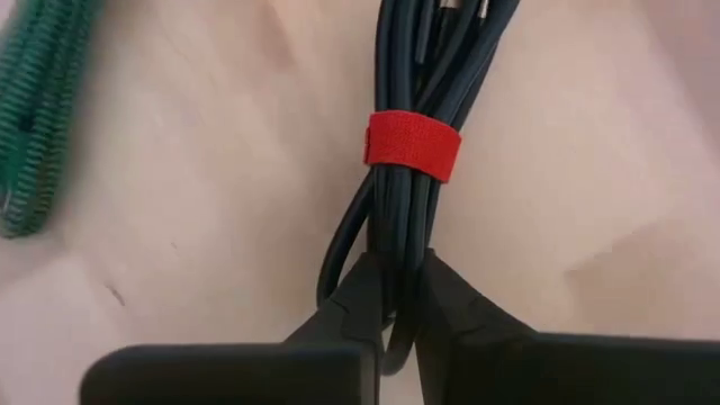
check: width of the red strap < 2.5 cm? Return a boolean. true
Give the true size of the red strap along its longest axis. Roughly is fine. I'd put the red strap at 2 cm.
